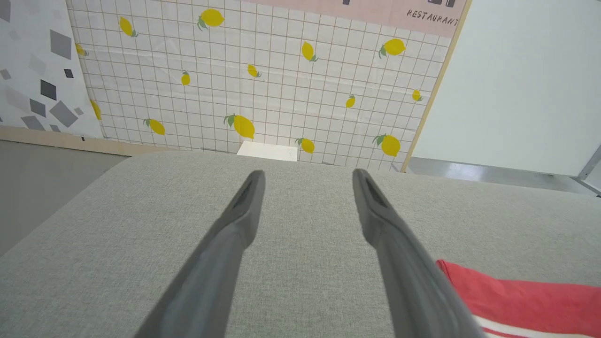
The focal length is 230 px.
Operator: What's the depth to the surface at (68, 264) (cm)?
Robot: 20.3 centimetres.
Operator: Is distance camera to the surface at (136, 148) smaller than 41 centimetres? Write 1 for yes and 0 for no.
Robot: 0
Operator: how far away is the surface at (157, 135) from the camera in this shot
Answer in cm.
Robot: 92.7 centimetres.
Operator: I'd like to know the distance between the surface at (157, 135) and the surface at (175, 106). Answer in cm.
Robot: 16.5 centimetres.
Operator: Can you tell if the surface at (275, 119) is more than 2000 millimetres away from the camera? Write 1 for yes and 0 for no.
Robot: 0
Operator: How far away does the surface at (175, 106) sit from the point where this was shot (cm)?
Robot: 86.3 centimetres.
